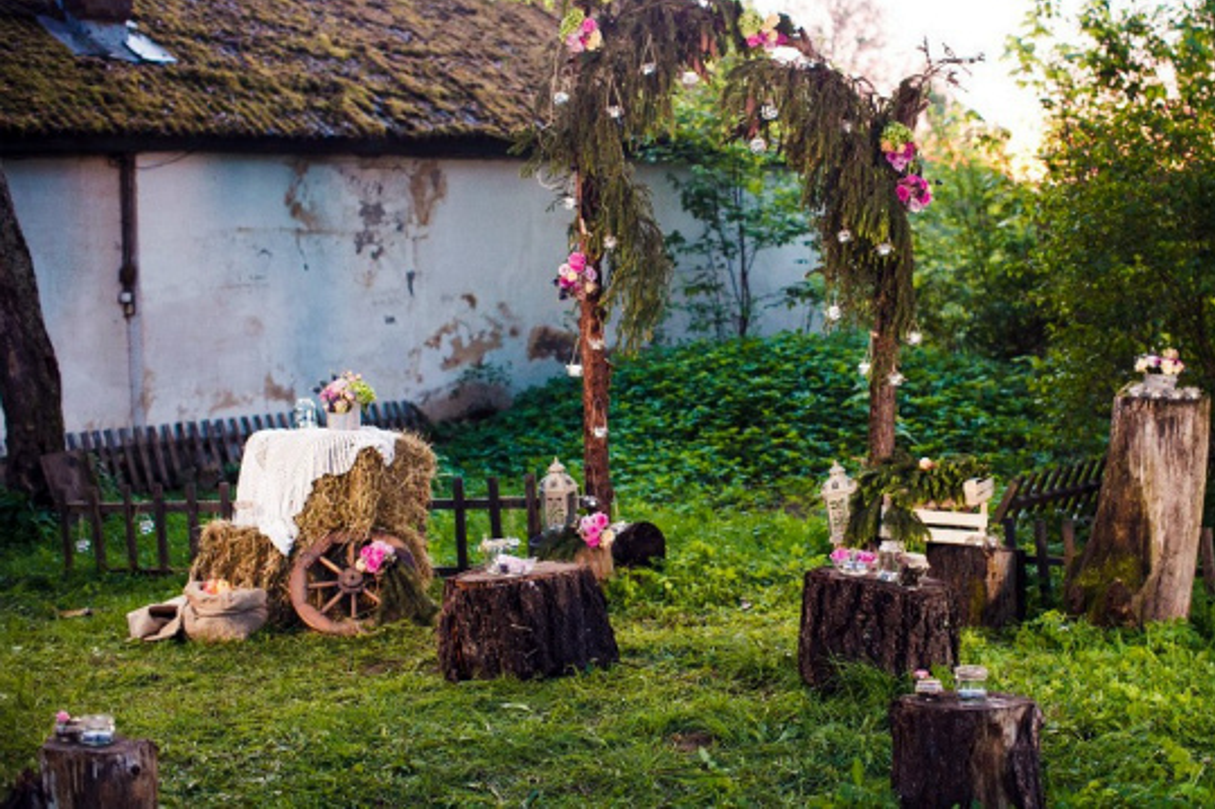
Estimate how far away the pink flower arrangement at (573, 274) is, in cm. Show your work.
Edges: (577, 250), (577, 298)
Physical size ≈ 30.0 cm
Apparent size = 298 - 250 = 48 px
Focal length ≈ 1580 px
Depth = focal length * physical size / apparent size = 1580 * 30.0 / 48 = 987.5 cm
